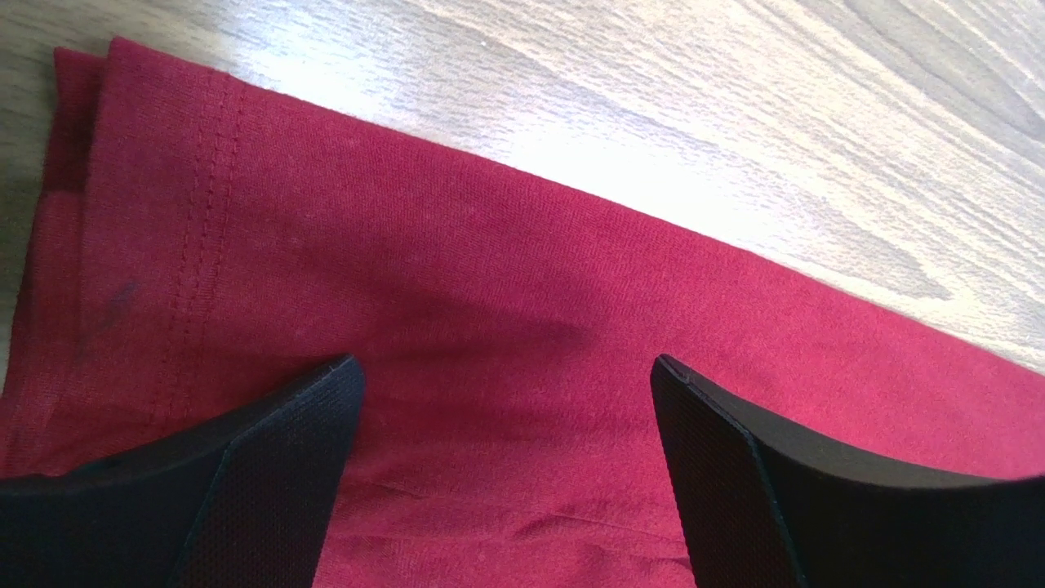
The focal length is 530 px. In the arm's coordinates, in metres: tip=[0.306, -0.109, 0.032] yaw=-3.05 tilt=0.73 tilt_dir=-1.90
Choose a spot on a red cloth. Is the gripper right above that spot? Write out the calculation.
Red cloth: pixel (492, 270)
Spot straight below the gripper: (488, 351)
Error right in the image ≈ 0.001 m
Error up in the image ≈ 0.025 m
Image right, in the arm's axes = (cos(yaw), sin(yaw)) = (cos(-3.05), sin(-3.05)) = (-0.996, -0.091)
Image up, in the arm's axes = (-sin(yaw), cos(yaw)) = (0.091, -0.996)
Move = error right * image right + error up * image up = 0.001 * (-0.996, -0.091) + 0.025 * (0.091, -0.996) = (0.001, -0.025) m
Goal = tip + move = (0.306, -0.109) + (0.001, -0.025) = (0.307, -0.134) m
Distance to move = sqrt(0.001^2 + (-0.025)^2) = 0.025 m
Lined up (within 0.02 m)? 0.025 >= 0.02, so no
